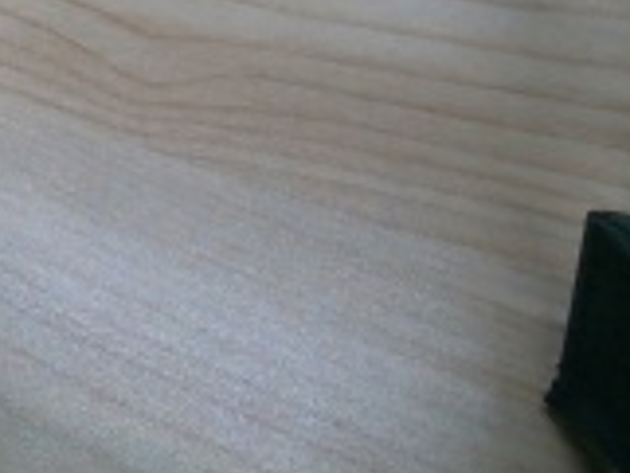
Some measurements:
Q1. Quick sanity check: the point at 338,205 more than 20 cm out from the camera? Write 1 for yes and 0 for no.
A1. 0

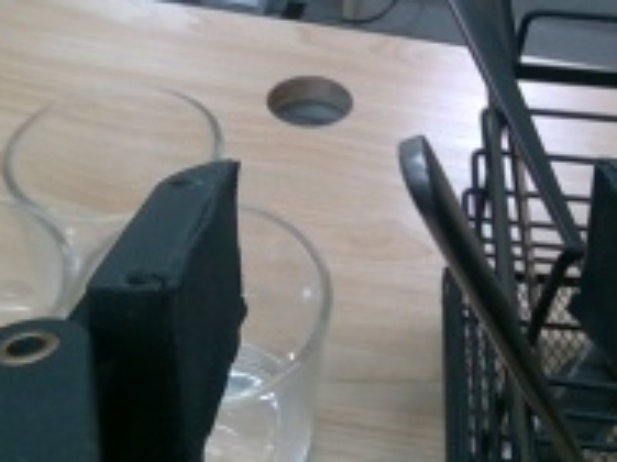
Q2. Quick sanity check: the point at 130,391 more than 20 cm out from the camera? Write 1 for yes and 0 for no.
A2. 0

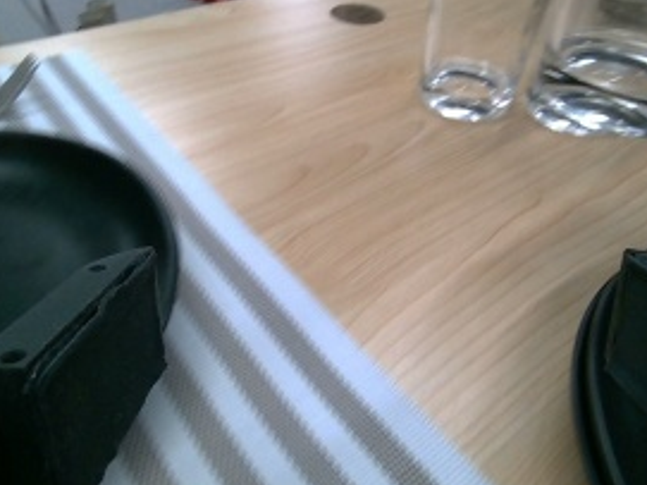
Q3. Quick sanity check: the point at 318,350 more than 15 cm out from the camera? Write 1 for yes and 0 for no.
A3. 1

